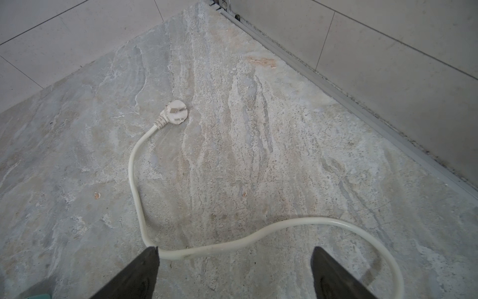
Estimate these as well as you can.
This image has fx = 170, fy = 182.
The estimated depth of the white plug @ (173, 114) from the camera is 24.2 centimeters.
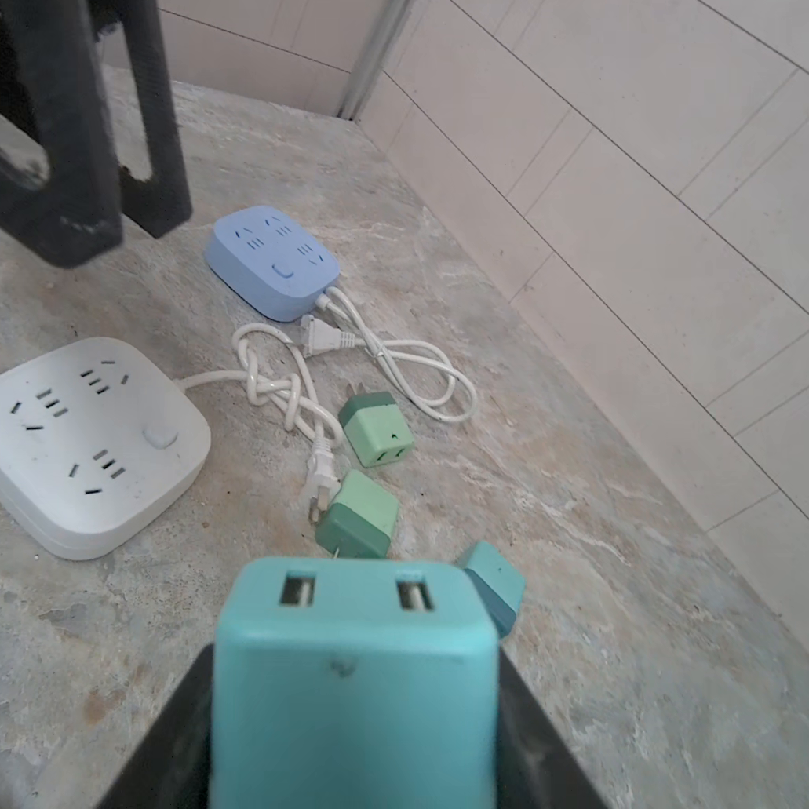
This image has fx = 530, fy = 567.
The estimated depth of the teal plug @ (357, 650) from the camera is 7.0 centimeters.
